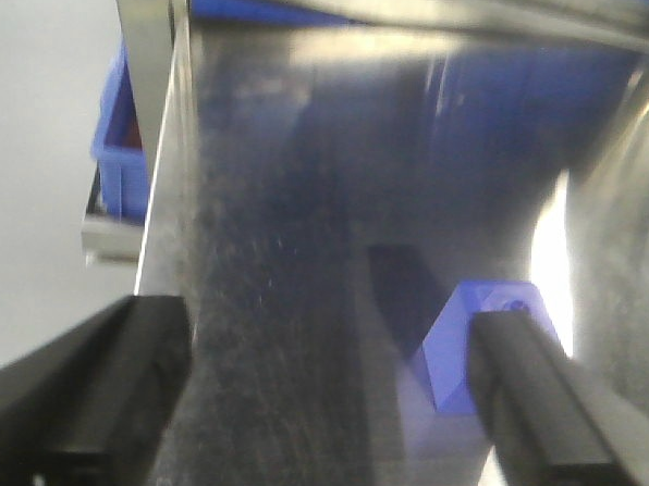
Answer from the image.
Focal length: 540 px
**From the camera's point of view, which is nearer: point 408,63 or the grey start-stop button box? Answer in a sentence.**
No grey start-stop button box in view, so I can't say.

**From the camera, how far is the squat blue block? Tell me briefly.**
Its depth is about 28.1 cm.

**Compute the depth of point 476,139 in camera coordinates. Tell me briefly.**
Close to 45.1 cm.

